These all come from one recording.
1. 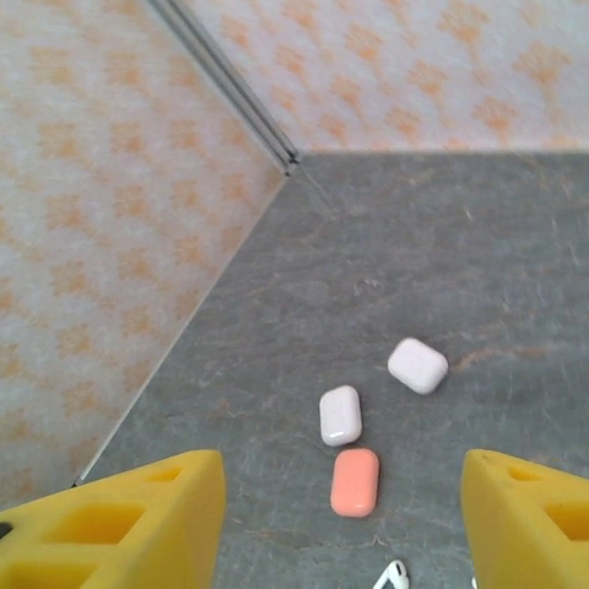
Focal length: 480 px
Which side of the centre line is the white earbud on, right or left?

Right.

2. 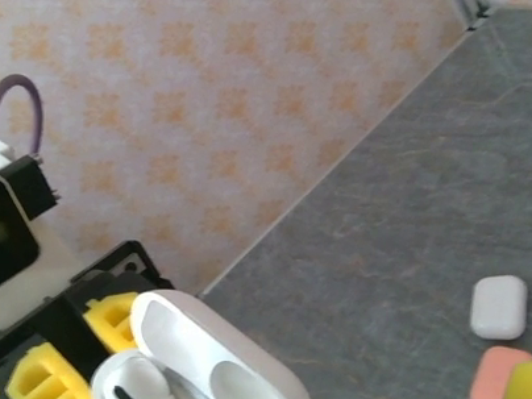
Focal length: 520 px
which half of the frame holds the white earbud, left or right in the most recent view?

Left.

